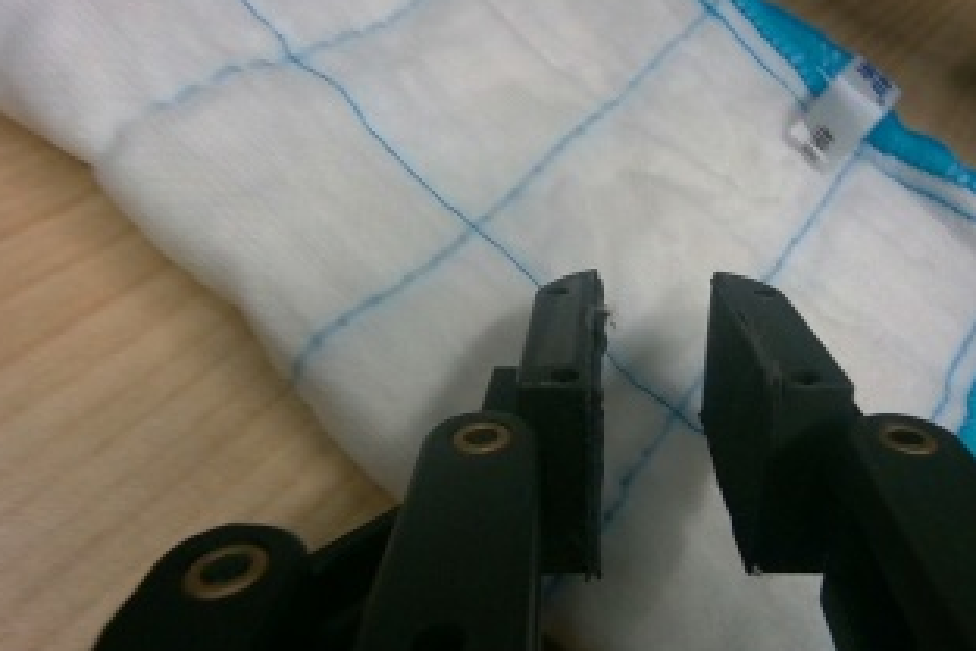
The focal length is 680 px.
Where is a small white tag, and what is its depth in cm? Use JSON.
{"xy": [861, 95], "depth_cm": 14.5}
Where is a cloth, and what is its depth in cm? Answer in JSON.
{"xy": [405, 126], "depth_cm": 13.1}
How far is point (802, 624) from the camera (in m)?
0.104
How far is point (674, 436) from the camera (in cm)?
11.5
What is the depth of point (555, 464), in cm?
7.4
